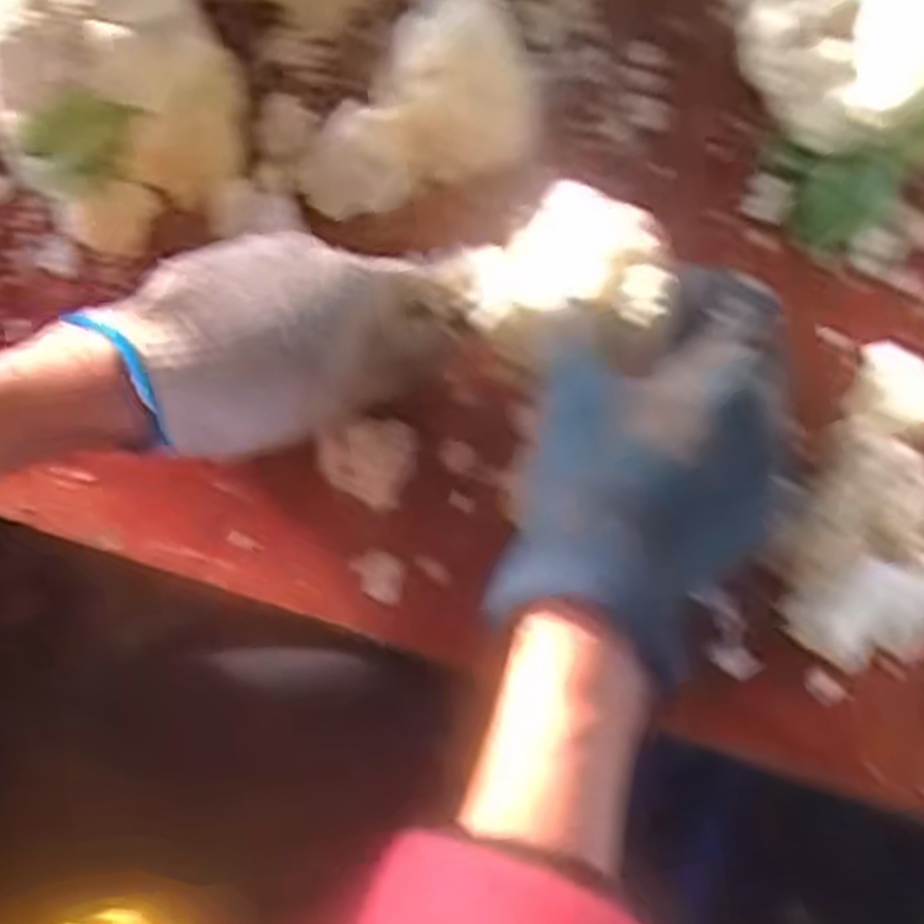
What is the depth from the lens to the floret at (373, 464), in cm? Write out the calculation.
Opposite edges: (316, 461), (416, 461)
Physical span parallel to the image plane ≈ 4.0 cm
Span in pixels = 416 - 316 = 100 px
Focal length ≈ 1060 px
Depth = focal length * physical span / span in pixels = 1060 * 4.0 / 100 = 42.4 cm
